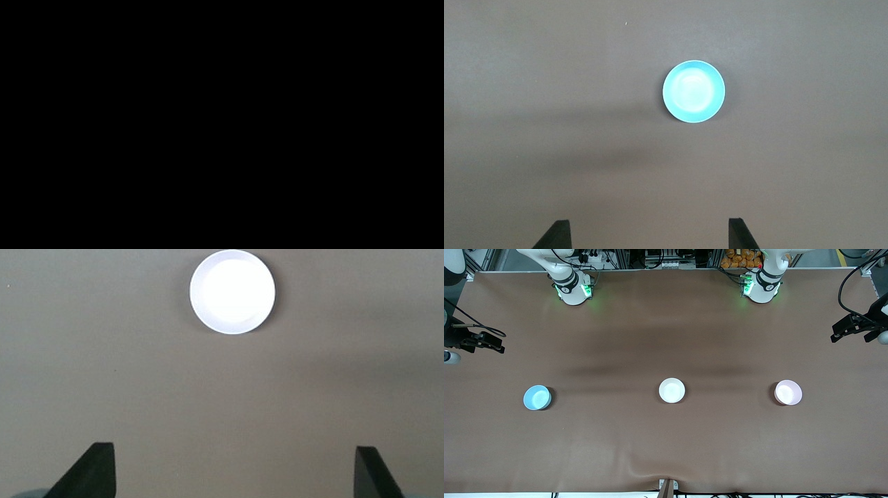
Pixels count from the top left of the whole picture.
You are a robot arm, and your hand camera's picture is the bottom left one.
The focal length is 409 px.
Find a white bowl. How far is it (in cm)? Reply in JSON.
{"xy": [233, 291], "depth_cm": 61.4}
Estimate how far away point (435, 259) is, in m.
0.607
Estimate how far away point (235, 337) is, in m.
0.626
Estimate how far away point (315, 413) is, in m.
0.634
